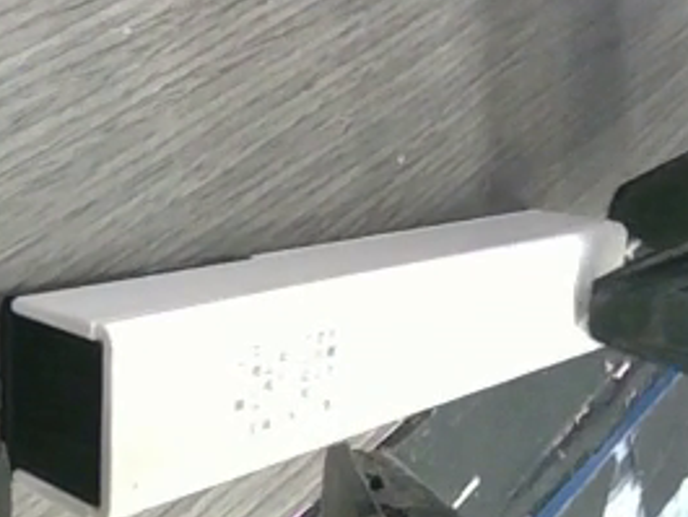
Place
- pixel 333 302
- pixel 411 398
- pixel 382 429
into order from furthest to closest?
pixel 382 429, pixel 411 398, pixel 333 302

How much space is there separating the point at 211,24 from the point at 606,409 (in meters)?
0.192

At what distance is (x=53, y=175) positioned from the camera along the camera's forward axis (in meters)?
0.165

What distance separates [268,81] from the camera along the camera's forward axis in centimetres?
19.9

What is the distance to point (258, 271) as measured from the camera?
0.183m

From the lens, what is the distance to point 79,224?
0.170 m

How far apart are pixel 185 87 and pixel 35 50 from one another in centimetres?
3.1

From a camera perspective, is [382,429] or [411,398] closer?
[411,398]

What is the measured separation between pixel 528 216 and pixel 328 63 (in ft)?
0.234

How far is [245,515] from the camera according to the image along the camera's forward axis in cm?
21.4

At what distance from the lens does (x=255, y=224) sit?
20.2cm

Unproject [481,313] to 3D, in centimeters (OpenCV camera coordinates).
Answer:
(2.5, 1.1, 21.8)

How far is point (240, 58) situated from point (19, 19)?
45 mm

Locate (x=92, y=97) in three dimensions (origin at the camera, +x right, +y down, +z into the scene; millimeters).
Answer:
(-38, -24, 168)

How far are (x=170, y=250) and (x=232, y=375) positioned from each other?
31 millimetres

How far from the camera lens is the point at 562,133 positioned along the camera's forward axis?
0.284 m

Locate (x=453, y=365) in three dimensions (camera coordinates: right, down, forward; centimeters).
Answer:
(2.0, 2.0, 21.4)

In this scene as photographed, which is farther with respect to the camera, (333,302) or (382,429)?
(382,429)

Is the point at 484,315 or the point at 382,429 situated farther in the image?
the point at 382,429

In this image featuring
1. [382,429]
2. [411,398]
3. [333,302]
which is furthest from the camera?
[382,429]

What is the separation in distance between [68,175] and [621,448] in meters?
0.221

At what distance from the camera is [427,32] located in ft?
0.762

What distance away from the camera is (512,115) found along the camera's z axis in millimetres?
264
